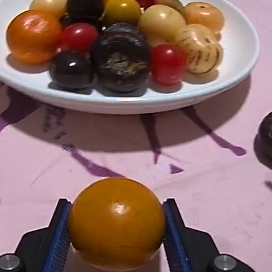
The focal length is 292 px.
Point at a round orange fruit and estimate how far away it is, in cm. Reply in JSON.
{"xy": [115, 217], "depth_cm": 9.8}
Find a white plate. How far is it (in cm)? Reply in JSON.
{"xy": [238, 14], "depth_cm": 26.1}
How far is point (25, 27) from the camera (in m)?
0.206
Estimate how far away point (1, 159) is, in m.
0.176
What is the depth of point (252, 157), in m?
0.181
